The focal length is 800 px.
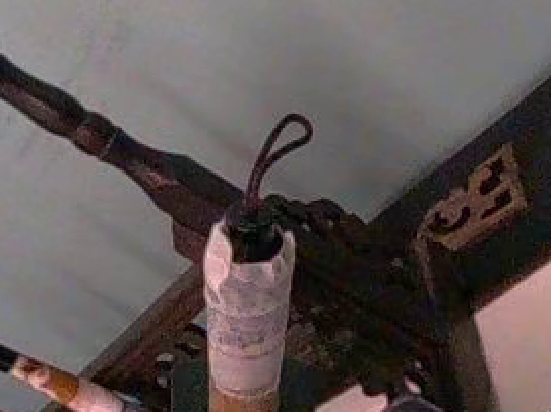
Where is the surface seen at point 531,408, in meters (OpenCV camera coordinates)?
(0.081, 0.064, 0.271)

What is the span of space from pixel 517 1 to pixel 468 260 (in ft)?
0.352

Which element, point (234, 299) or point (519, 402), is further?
point (519, 402)

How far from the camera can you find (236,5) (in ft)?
1.089

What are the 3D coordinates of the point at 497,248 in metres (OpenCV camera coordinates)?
(0.085, 0.016, 0.320)

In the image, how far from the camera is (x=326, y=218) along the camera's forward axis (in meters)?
0.295

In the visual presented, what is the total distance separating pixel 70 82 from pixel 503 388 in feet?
0.729

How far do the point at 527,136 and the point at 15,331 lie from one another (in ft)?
1.074

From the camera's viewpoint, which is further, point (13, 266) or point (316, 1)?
point (13, 266)

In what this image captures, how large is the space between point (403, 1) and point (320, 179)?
105 millimetres

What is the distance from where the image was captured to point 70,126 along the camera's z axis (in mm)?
231

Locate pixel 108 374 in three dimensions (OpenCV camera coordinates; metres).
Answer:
(-0.063, 0.063, 0.304)

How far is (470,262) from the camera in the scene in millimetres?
330

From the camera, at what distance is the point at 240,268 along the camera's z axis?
4.99 inches

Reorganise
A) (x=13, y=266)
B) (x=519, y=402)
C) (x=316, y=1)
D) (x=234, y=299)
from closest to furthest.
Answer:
(x=234, y=299)
(x=519, y=402)
(x=316, y=1)
(x=13, y=266)

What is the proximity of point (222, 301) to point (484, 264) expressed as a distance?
21.0cm

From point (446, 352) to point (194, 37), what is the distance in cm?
16.5

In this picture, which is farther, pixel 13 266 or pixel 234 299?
pixel 13 266

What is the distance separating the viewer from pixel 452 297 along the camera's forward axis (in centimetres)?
31.1

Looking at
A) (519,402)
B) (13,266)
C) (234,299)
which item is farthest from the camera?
(13,266)

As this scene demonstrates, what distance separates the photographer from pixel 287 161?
1.284 feet

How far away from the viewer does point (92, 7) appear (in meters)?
0.333

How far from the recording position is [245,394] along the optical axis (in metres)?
0.147
